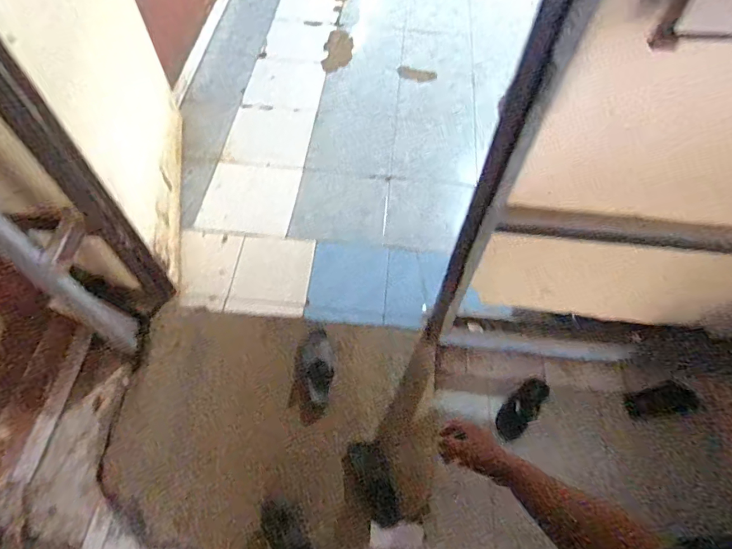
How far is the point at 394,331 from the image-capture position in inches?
63.87

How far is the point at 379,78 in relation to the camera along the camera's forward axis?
224.4 cm

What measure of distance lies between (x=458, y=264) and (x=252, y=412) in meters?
0.861

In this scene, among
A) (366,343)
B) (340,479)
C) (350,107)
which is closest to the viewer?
(340,479)

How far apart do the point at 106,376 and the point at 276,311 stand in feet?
2.008

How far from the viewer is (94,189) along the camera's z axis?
3.737ft

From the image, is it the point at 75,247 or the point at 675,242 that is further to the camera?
the point at 75,247

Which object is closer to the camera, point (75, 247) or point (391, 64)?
point (75, 247)

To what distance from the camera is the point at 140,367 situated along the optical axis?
5.081ft

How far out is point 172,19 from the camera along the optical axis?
2.271 m

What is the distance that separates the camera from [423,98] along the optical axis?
7.252 feet

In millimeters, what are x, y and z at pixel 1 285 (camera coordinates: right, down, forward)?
(-1077, 34, 1299)

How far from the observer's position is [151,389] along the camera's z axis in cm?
153.6

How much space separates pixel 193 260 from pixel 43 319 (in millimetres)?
503

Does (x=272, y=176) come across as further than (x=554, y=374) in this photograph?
Yes

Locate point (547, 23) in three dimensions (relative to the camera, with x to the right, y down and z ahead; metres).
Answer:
(0.277, -0.384, 0.671)

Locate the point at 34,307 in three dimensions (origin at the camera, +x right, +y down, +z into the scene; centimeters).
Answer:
(-104.1, 10.3, 137.9)

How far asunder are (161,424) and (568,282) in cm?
144.2

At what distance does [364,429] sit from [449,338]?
0.443 metres

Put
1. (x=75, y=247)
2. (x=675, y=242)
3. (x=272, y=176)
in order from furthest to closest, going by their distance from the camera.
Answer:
(x=272, y=176) → (x=75, y=247) → (x=675, y=242)

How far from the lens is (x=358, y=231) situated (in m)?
1.795

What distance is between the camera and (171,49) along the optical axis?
2.302 meters

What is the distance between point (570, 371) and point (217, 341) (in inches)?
50.74
